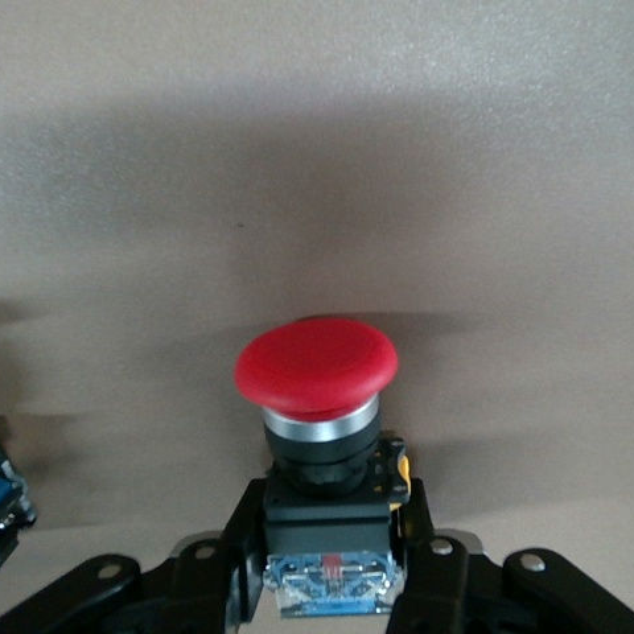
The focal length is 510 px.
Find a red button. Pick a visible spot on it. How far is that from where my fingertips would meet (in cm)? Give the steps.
Where the fingertips would meet: at (335, 505), depth ≈ 16.4 cm
Red button: at (311, 370), depth ≈ 12.0 cm
Ahead = object depth - fingertip depth = 12.0 - 16.4 = -4.4 cm
Right of the fingertips ≈ -0.3 cm
Down from the fingertips ≈ -4.8 cm
Distance = sqrt(ahead^2 + right^2 + down^2) = sqrt((-4.4)^2 + (-0.3)^2 + (-4.8)^2) = 6.5 cm
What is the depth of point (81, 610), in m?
0.10
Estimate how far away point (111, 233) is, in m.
0.13
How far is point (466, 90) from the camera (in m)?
0.12
